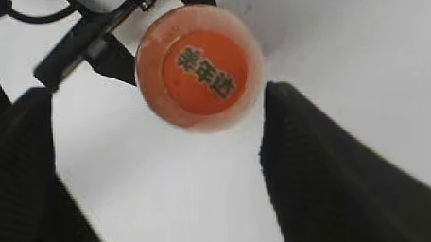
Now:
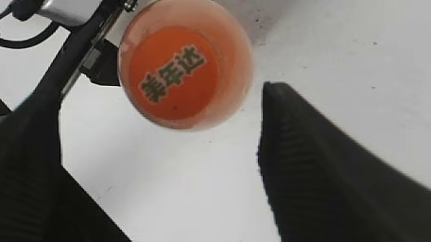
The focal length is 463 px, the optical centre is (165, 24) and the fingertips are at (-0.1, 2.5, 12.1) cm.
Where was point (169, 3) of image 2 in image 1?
[194, 10]
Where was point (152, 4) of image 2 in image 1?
[176, 8]
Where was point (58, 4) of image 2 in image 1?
out of view
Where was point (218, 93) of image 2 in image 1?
[240, 98]
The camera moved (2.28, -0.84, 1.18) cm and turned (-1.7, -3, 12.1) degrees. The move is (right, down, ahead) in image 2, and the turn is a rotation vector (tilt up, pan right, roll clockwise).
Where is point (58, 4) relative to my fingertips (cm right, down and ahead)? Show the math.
Same point in image 1: out of view, so can't triangulate
Estimated depth ≈ 21.7 cm
Right of the camera = (x - centre x) * depth / focal length = (58 - 165) * 21.7 / 463 = -5.0 cm
Down from the camera = (y - centre y) * depth / focal length = (4 - 24) * 21.7 / 463 = -0.9 cm
From the fingertips = (right, down, depth) - fingertips = (-5.0, -0.9, 21.7) - (-0.1, 2.5, 12.1) = (-4.9, -3.4, 9.6) cm
Between the fingers? no
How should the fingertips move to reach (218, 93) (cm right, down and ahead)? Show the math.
Same point in image 1: (240, 98)
Lens distortion: small
With the camera's turn undone = (240, 98) rotated by (1.7, 3, -12.1) degrees = (277, 65)
Parallax in x = 277 - 218 = 59 px
Pixels from centre = 277 - 165 = 112 px
Depth = (focal length * move right - pixels from centre * move ahead) / parallax = (463 * 2.28 - 112 * 1.18) / 59 = (1055.64 - 132.16) / 59 = 923.48 / 59 = 15.7 cm
Right of the camera = (x - centre x) * depth / focal length = (218 - 165) * 15.7 / 463 = 1.8 cm
Down from the camera = (y - centre y) * depth / focal length = (93 - 24) * 15.7 / 463 = 2.3 cm
From the fingertips = (right, down, depth) - fingertips = (1.8, 2.3, 15.7) - (-0.1, 2.5, 12.1) = (1.9, -0.2, 3.6) cm
Between the fingers? no
